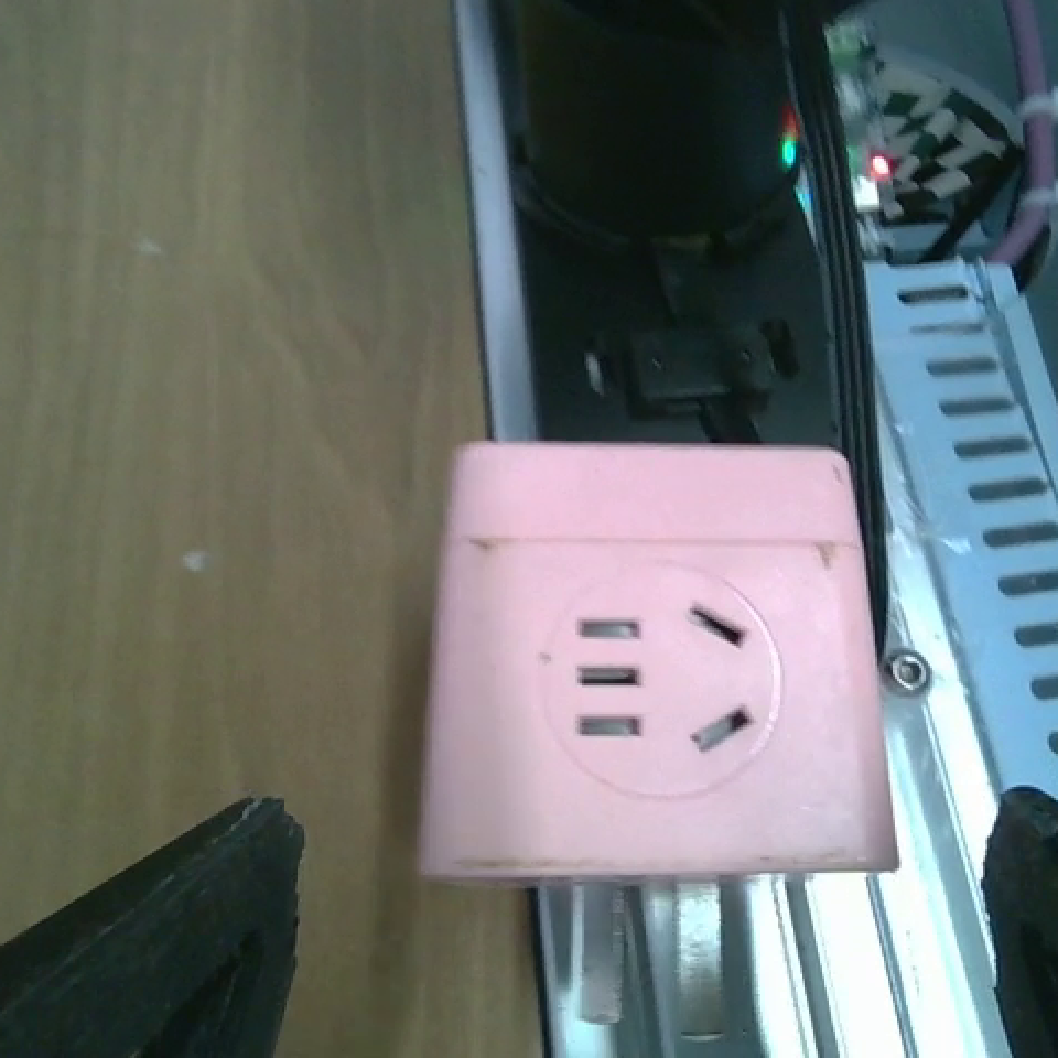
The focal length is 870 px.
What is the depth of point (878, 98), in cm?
23.3
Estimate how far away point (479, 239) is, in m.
0.21
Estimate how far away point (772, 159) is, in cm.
18.3
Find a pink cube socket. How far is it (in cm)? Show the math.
Pixel: (660, 706)
Edges: (433, 663), (876, 663)
Apparent span = 876 − 433 = 443 px
Actual span ≈ 5.8 cm
Depth = focal length × actual span / apparent span = 870 × 5.8 / 443 = 11.4 cm
